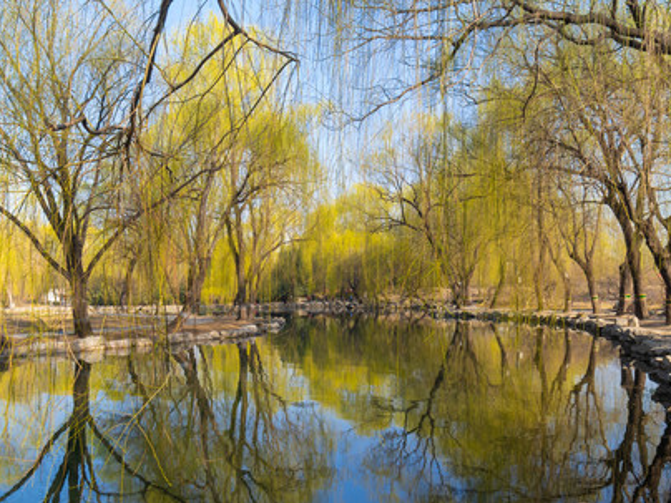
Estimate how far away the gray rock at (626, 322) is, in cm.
800.0
